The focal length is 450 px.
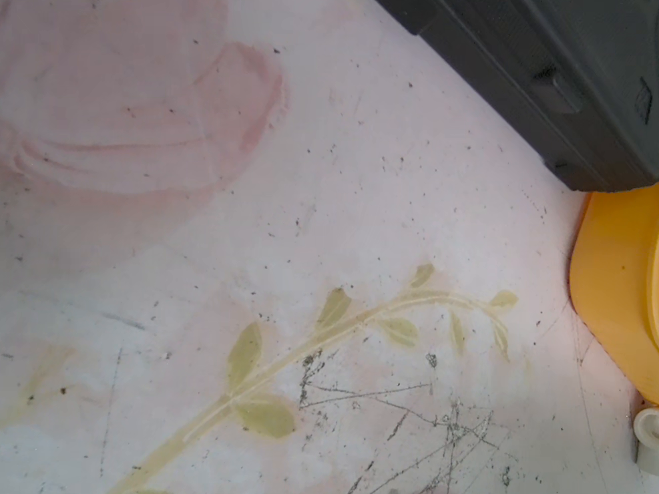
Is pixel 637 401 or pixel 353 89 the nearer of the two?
pixel 353 89

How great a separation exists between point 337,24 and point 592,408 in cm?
32.8

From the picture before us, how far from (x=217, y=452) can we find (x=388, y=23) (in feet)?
0.641

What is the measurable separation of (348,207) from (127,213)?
0.294 feet

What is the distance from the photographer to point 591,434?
1.098ft

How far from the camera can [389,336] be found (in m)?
0.224

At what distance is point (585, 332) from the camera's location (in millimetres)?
328

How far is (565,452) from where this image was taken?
1.031ft

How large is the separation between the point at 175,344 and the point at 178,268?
2.6 cm

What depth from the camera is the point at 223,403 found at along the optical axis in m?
0.179

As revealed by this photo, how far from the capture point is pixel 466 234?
0.835ft

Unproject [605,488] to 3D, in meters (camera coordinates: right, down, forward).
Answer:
(0.243, 0.199, 0.348)

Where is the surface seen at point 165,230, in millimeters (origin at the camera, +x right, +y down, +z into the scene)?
(-56, -4, 171)

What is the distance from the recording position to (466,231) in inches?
10.03

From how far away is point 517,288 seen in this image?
11.03 inches

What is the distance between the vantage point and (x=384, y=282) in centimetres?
22.2

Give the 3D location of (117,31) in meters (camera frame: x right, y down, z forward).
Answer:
(-0.067, -0.064, 0.165)

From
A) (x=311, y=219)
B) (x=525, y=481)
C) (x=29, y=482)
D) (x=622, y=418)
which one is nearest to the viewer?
(x=29, y=482)

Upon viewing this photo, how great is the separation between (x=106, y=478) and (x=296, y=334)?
0.268 ft

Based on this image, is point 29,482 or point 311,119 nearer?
point 29,482

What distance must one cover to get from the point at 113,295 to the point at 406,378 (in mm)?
139

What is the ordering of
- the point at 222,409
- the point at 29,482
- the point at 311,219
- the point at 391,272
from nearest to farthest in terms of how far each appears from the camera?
the point at 29,482 → the point at 222,409 → the point at 311,219 → the point at 391,272

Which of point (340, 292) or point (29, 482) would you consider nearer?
point (29, 482)
